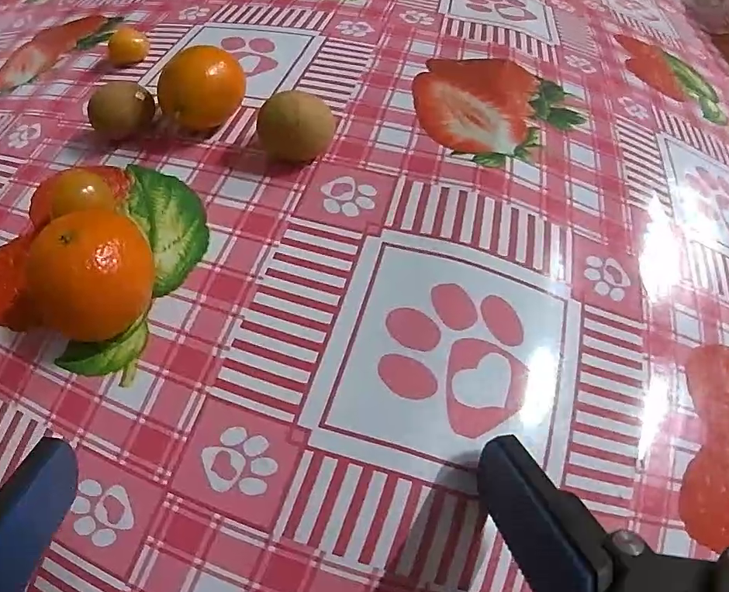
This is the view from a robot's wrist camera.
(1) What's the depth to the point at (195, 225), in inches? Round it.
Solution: Roughly 6 inches from the viewpoint.
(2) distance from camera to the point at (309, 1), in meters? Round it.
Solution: About 0.24 meters from the camera.
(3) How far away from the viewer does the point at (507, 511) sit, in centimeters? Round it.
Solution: 10 centimeters.
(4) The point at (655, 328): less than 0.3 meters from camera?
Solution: yes
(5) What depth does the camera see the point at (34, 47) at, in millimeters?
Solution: It's 220 millimeters away.
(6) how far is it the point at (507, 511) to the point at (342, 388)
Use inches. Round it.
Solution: Estimated: 2 inches.
